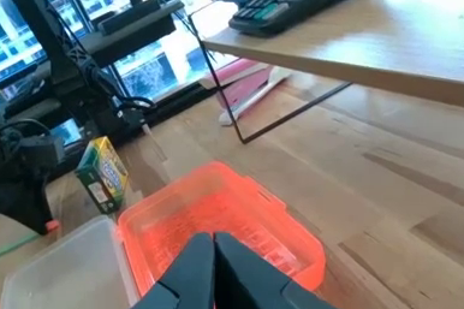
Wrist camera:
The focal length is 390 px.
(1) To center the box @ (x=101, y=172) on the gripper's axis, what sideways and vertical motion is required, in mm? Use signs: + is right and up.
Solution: (-114, -114)
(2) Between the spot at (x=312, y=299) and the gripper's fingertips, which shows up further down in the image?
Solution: the spot at (x=312, y=299)
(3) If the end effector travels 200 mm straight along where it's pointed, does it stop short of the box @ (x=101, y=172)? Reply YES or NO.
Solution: YES
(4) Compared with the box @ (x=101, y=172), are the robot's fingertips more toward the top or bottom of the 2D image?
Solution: bottom
